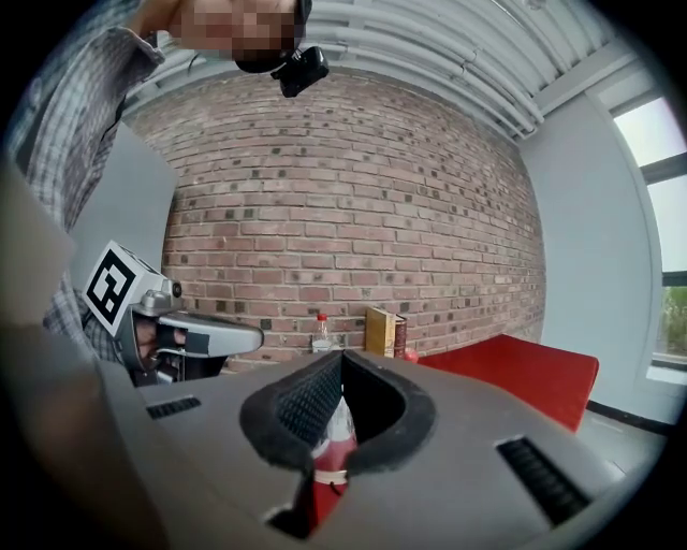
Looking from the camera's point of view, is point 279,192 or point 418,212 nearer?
point 279,192

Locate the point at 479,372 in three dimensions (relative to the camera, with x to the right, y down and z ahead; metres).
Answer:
(0.500, 0.368, 0.431)

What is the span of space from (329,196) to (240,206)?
0.34m

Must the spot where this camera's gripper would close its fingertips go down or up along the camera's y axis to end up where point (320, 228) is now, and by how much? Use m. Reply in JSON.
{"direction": "up", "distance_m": 0.214}

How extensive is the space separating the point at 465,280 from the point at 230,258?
1.03 meters

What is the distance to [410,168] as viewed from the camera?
65.7cm

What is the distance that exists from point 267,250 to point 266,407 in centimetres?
57.4

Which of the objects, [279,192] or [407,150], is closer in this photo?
[279,192]

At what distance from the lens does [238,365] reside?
0.51m

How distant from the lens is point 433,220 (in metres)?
0.66

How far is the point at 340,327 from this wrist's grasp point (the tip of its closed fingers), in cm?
49.9

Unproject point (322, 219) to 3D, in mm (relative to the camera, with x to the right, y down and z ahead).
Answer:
(-75, -195, 584)

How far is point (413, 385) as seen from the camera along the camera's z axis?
0.06 m

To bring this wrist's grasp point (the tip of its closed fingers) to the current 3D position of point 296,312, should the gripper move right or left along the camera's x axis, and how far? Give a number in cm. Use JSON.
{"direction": "left", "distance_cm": 15.7}

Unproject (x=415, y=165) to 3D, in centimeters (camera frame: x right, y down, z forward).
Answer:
(35.4, -51.3, 66.4)

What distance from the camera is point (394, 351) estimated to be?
43.9 centimetres

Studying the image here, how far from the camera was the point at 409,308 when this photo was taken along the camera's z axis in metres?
0.63

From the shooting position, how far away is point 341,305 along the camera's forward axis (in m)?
0.58

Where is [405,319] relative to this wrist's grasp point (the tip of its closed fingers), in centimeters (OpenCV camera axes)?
(19.5, 9.1, 35.4)

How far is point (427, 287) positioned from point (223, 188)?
37.01 inches

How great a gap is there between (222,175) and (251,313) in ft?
1.88

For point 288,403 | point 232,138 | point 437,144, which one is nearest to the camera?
point 288,403

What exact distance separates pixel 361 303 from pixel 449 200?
67.1 centimetres

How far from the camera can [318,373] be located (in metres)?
0.08

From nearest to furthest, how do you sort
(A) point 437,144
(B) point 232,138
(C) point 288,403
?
1. (C) point 288,403
2. (B) point 232,138
3. (A) point 437,144

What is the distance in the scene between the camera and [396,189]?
0.64 meters
